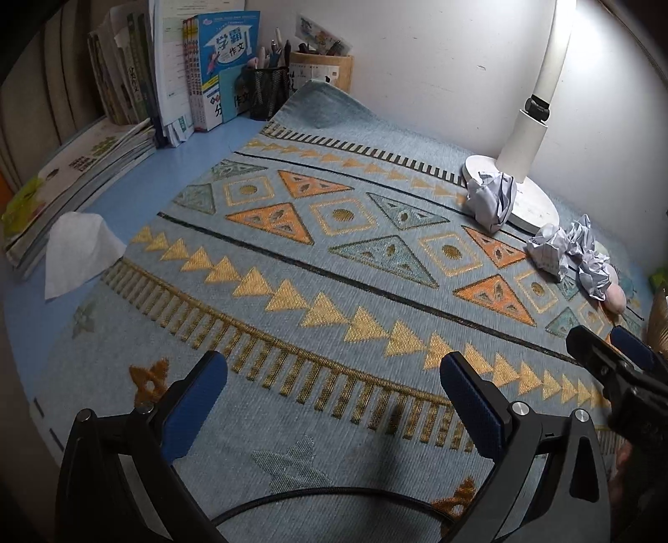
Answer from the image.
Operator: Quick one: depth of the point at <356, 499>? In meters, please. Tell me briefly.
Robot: The point at <356, 499> sits 0.094m from the camera.
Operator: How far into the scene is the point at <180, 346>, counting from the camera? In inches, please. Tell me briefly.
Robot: The camera sees the point at <180, 346> at a depth of 5.4in.
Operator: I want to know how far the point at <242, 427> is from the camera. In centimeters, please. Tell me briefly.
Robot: The z-distance from the camera to the point at <242, 427> is 11.4cm.
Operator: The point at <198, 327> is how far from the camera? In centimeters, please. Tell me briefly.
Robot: The estimated depth of the point at <198, 327> from the camera is 14.5cm.
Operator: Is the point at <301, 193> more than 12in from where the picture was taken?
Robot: No.
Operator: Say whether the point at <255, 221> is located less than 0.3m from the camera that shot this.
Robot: Yes.
